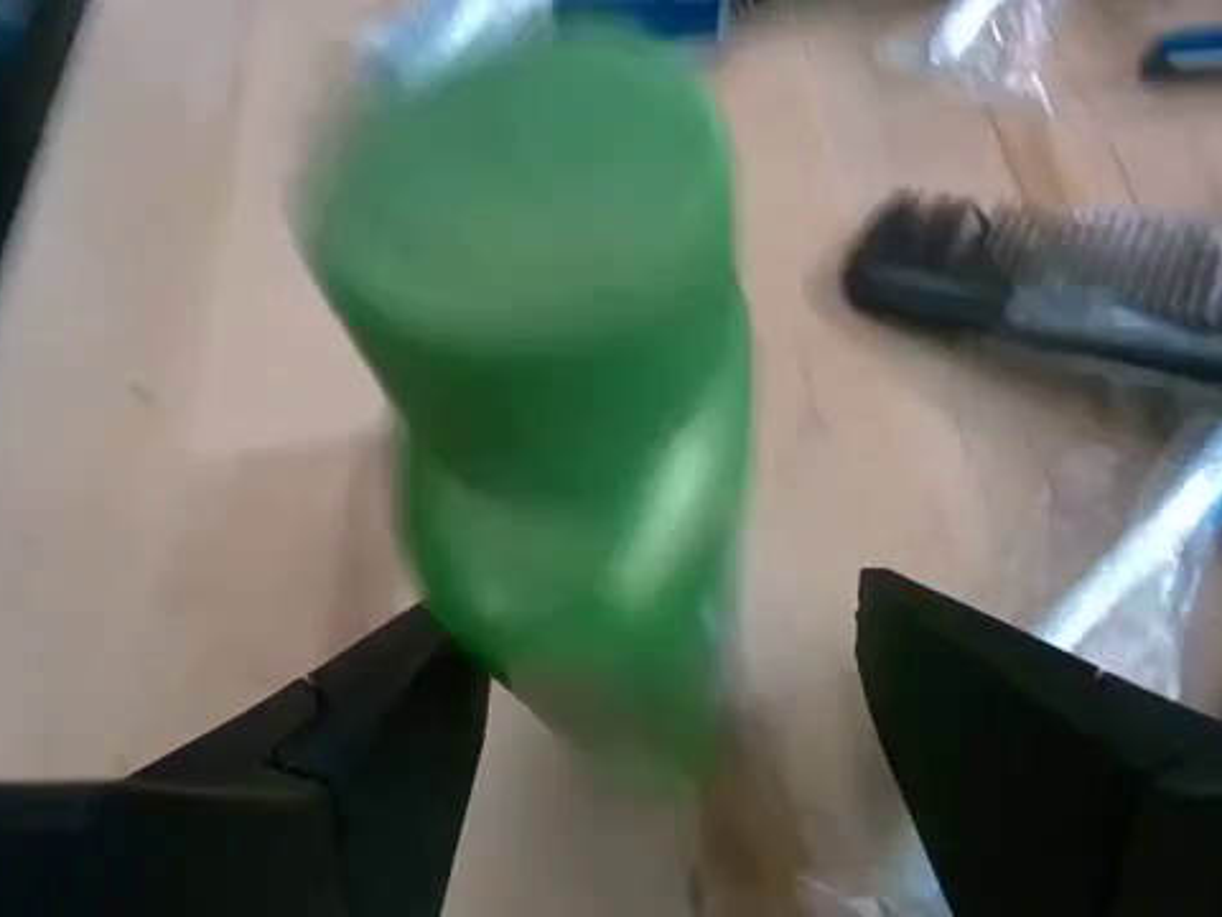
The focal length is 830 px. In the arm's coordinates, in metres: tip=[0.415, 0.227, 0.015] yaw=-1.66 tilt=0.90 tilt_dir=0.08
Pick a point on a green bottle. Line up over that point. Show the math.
Green bottle: pixel (518, 238)
Going straight down, the gripper lands at: (691, 603)
Offset right in the picture ≈ -0.004 m
Offset up in the picture ≈ 0.001 m
Picture right, in the arm's axes = (cos(yaw), sin(yaw)) = (cos(-1.66), sin(-1.66)) = (-0.089, -0.996)
Picture up, in the arm's axes = (-sin(yaw), cos(yaw)) = (0.996, -0.089)
Move = offset right × picture right + offset up × picture up = -0.004 × (-0.089, -0.996) + 0.001 × (0.996, -0.089) = (0.001, 0.004) m
New position = tip + move = (0.415, 0.227) + (0.001, 0.004) = (0.416, 0.231) m
Distance to move = √(0.001² + 0.004²) = 0.004 m
Lined up before moving (within 0.02 m)? 0.004 < 0.02, so yes
